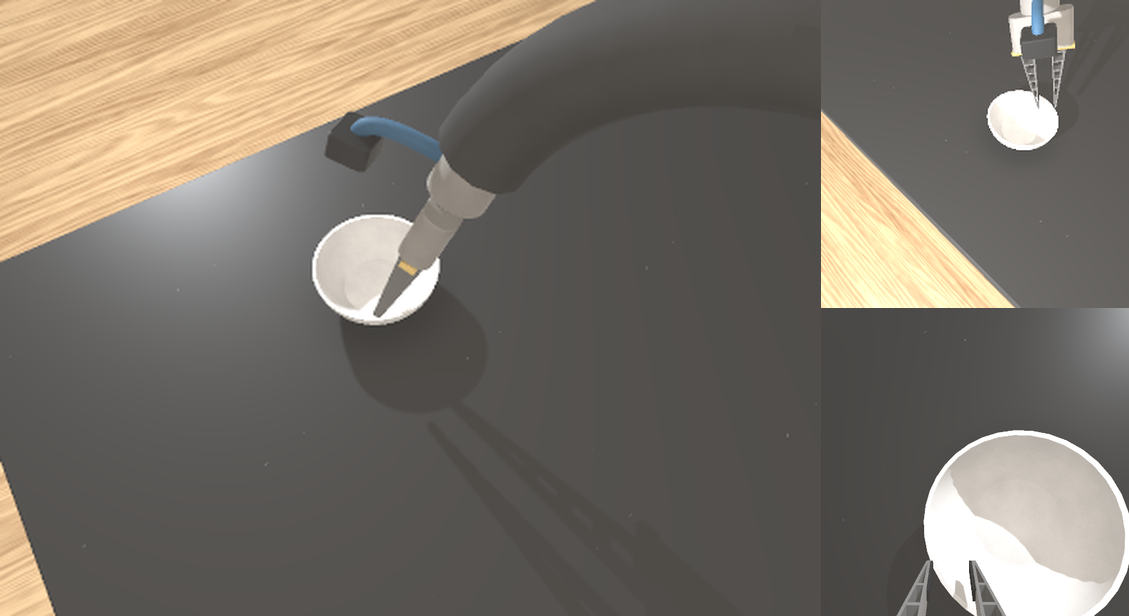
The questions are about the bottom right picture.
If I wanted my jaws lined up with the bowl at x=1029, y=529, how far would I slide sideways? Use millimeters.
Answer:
right by 57 mm
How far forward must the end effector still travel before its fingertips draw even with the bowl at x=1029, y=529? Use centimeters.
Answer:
2.8 cm
